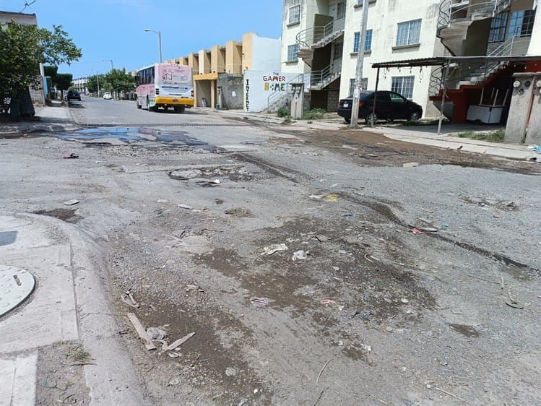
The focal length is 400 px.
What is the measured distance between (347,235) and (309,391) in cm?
289

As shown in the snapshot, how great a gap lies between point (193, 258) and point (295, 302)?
1429 mm

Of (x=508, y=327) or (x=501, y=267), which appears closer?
(x=508, y=327)

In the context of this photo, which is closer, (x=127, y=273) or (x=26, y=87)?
(x=127, y=273)

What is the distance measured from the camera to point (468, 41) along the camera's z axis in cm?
2332

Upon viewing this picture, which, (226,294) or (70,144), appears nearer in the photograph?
(226,294)

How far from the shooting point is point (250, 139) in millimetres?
15251

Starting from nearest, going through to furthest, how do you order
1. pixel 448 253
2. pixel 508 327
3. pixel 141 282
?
pixel 508 327 < pixel 141 282 < pixel 448 253

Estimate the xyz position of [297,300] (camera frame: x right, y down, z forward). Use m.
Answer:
(0.26, 0.91, 3.74)

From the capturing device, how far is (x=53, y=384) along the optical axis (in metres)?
2.50

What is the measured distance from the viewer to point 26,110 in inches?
740

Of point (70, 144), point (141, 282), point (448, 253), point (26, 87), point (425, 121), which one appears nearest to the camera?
point (141, 282)

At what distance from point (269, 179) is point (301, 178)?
0.70 meters

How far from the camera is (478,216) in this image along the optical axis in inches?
247

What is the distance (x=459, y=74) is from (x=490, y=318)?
22822mm

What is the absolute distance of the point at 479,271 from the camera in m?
4.38

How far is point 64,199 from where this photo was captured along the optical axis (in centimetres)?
661

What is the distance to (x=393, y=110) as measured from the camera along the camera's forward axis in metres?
23.2

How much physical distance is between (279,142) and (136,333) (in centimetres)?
1211

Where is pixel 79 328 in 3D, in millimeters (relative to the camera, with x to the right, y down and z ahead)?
(-1454, 956, 3044)

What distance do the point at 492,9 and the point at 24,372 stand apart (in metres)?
24.3

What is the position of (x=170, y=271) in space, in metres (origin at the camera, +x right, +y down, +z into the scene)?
(-1.06, 0.73, 4.23)

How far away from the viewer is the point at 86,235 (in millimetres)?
4963
